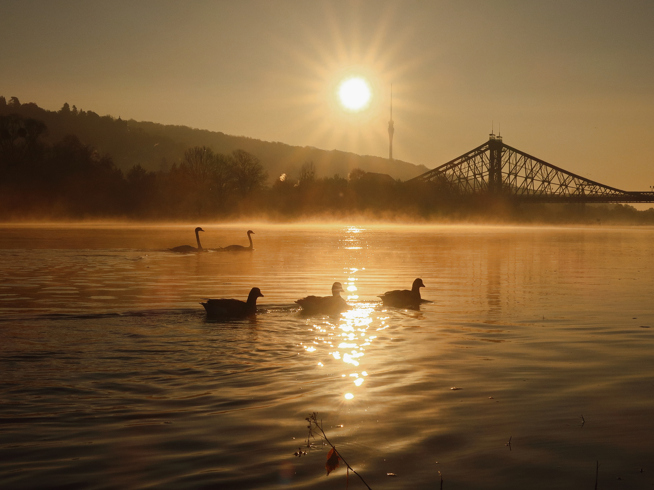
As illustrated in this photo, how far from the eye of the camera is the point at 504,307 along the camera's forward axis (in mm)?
13278

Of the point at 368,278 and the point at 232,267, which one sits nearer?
the point at 368,278

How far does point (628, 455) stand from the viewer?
16.4 feet

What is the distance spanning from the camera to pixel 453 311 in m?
12.7

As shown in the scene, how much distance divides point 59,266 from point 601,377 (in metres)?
19.4

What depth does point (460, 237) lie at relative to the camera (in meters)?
52.2

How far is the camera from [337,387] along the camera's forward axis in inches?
272

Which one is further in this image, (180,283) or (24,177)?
(24,177)

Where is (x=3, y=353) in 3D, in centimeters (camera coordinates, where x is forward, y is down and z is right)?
(825, 144, -427)

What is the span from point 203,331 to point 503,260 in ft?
63.2

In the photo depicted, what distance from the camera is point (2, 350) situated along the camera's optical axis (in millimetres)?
8458

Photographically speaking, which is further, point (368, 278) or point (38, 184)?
point (38, 184)

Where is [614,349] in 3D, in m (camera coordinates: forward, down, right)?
(9.01, 1.51, 4.16)

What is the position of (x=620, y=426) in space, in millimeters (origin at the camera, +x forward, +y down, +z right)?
(5668, 1649, 2668)

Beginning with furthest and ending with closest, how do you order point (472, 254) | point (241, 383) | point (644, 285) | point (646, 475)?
point (472, 254), point (644, 285), point (241, 383), point (646, 475)

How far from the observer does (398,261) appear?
26.3 meters

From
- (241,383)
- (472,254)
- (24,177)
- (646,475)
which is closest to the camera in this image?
(646,475)

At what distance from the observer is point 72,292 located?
15245mm

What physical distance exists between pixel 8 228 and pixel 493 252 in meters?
48.4

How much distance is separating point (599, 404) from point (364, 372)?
2.62 metres

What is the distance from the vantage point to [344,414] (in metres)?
5.97

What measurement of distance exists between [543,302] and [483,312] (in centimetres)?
230

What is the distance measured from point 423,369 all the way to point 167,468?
3879 millimetres
